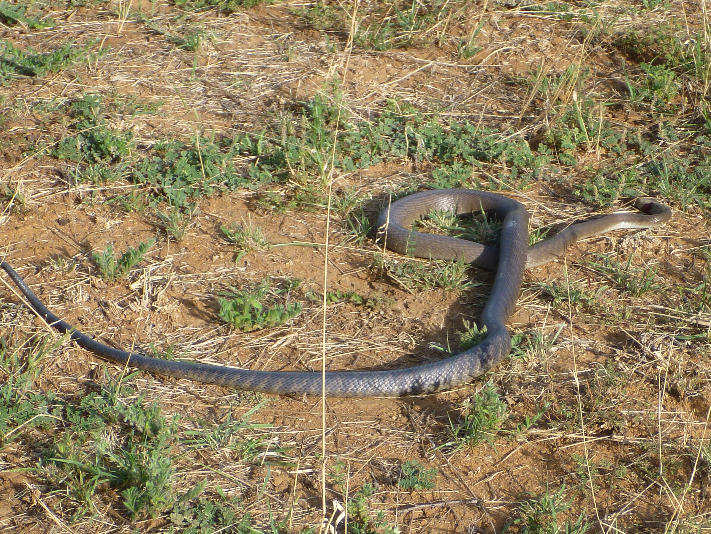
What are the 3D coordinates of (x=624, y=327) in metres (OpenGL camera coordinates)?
(1.33, -0.30, -4.52)

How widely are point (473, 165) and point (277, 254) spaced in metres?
1.48

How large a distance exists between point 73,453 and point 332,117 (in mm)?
2968

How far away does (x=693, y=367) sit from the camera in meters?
4.22

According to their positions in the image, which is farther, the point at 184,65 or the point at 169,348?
the point at 184,65

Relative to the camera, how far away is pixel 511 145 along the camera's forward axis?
5765 mm

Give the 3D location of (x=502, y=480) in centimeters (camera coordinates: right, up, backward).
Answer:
(60, -87, -372)

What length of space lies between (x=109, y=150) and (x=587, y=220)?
112 inches

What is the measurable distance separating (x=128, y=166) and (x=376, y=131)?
5.13 ft

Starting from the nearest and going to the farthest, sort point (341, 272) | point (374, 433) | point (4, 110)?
point (374, 433) < point (341, 272) < point (4, 110)

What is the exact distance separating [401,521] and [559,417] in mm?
922

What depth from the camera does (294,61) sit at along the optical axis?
643 cm

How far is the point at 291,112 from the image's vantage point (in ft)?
19.6

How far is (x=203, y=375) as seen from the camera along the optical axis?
4.19 m

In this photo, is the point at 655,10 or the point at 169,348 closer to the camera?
the point at 169,348

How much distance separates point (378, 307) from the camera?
4.71 m

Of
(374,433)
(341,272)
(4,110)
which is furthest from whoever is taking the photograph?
(4,110)

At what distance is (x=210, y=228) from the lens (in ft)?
16.9

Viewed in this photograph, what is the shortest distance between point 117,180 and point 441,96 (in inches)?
88.7

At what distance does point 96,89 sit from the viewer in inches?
239

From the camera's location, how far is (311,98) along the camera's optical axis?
239 inches

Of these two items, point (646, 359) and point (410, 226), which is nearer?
point (646, 359)

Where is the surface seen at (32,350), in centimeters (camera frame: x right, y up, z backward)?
(-151, -39, -426)
